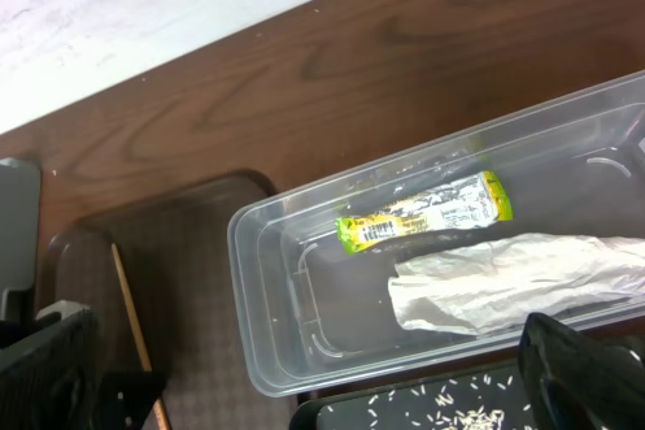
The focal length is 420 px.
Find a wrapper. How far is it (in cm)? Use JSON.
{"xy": [426, 209], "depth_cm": 33.4}
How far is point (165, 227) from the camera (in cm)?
46.0
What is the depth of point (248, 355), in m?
0.28
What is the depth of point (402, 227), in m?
0.34
